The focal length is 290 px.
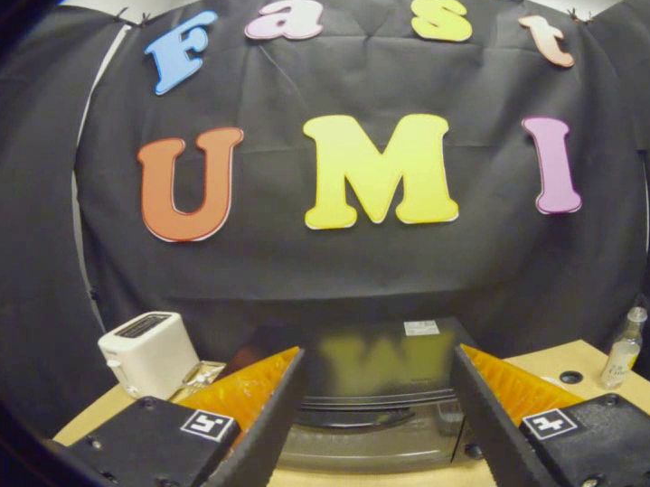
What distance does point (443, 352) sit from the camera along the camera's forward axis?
0.314m

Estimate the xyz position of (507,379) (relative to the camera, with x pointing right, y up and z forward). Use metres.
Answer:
(0.072, -0.066, 0.090)

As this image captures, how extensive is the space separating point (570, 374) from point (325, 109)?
2.899 feet

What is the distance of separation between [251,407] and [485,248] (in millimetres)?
633

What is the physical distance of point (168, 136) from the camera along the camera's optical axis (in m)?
0.650

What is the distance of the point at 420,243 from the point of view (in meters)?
0.607

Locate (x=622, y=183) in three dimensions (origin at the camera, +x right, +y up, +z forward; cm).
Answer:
(87.8, 21.1, 50.2)

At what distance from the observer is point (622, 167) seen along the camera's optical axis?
49.6 centimetres

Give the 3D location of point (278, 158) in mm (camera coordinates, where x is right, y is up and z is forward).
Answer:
(-112, 220, 637)

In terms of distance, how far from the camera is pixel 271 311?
0.642 metres

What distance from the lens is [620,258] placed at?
0.523 metres

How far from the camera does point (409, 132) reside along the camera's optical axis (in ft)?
1.990

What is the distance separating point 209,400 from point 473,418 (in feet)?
0.350

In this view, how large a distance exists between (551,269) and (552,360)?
0.270 meters

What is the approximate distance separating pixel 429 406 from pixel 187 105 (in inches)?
34.79

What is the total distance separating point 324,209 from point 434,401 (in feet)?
1.615

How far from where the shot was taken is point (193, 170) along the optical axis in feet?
2.133

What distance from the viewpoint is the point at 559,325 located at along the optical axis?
1.891 feet
